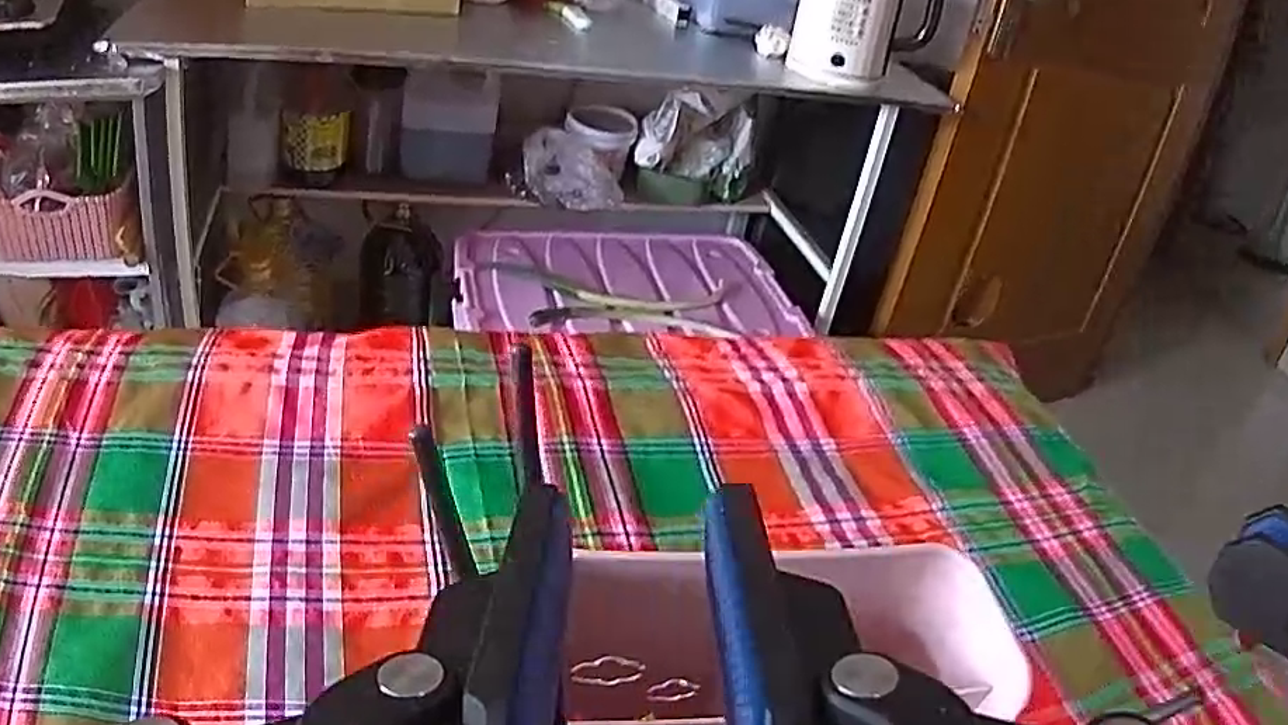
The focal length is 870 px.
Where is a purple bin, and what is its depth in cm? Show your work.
Pixel: (629, 278)
Opposite edges: (456, 279), (779, 285)
Apparent span = sqrt((779 - 456)**2 + (285 - 279)**2) = 323 px
True span ~ 53.9 cm
Depth = focal length * true span / apparent span = 870 * 53.9 / 323 = 145.2 cm
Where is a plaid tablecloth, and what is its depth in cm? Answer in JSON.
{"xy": [165, 568], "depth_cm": 34.8}
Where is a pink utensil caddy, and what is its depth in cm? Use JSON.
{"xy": [917, 637], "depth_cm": 27.1}
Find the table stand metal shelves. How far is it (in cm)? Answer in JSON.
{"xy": [514, 47], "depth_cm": 110.2}
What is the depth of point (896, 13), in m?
1.160
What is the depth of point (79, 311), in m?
1.195
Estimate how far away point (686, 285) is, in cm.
142.0
